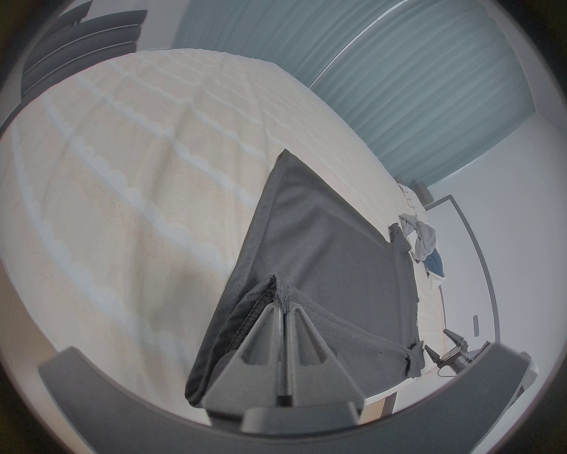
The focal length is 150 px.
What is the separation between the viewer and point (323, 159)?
0.333 m

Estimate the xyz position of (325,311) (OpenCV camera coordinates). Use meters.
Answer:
(0.050, 0.098, 0.160)

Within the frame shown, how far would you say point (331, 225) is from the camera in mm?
234

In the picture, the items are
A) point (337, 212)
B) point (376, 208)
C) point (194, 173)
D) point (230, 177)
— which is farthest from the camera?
point (376, 208)

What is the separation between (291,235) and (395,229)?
42.3cm

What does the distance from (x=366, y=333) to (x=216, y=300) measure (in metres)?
0.225

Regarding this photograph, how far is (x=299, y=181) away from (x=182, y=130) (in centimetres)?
17.5

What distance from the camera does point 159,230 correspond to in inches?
4.04

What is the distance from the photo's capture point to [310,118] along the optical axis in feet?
1.451

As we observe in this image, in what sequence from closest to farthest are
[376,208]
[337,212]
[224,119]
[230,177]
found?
[230,177], [224,119], [337,212], [376,208]

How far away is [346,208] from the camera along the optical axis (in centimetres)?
28.3

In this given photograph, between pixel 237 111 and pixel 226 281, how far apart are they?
0.277 m

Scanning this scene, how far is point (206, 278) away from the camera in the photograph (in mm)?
112

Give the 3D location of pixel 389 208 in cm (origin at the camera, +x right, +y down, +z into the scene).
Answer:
(44.6, -7.9, 55.5)

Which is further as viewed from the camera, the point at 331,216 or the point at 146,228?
the point at 331,216

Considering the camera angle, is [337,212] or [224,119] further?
[337,212]

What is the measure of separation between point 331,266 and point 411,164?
6.533 ft

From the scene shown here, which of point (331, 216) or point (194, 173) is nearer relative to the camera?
point (194, 173)

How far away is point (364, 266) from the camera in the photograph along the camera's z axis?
240 mm

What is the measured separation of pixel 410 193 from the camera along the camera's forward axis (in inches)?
46.07

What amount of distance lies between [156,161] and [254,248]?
132 millimetres

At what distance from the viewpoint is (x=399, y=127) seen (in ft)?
3.616

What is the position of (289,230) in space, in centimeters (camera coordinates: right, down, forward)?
(0.8, 0.4, 18.1)
